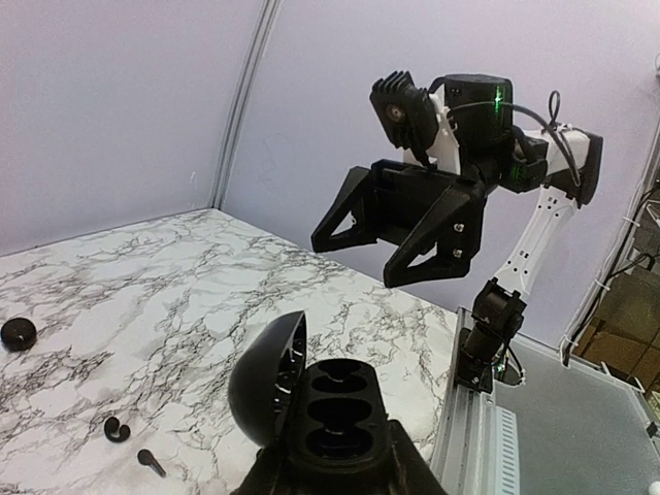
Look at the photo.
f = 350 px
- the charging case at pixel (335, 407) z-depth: 3.5 inches
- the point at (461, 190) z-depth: 8.9 inches
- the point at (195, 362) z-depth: 15.4 inches
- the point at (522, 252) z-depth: 20.2 inches
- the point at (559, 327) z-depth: 27.8 inches
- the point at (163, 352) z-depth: 15.3 inches
